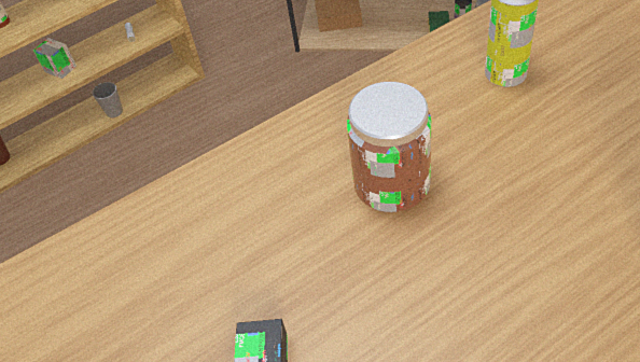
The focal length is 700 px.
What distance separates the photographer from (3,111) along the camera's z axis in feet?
6.467

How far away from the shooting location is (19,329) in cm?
72.2

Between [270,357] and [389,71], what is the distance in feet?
1.386

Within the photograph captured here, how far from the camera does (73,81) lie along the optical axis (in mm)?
2020

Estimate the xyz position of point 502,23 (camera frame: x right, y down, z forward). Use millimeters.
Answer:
(209, -181, 780)

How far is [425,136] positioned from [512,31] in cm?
20.0

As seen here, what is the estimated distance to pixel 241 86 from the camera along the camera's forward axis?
2250mm

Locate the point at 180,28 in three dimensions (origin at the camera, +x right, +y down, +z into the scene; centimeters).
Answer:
(-41.8, -46.0, 212.1)

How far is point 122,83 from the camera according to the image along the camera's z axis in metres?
2.294

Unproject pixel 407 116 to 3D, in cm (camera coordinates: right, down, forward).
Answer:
(8.6, -6.3, 67.6)

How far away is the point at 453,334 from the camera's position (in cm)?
66.1

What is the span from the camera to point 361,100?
27.44 inches

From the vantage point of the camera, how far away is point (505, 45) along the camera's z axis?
0.801 m

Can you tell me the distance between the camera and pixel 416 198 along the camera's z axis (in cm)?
74.4
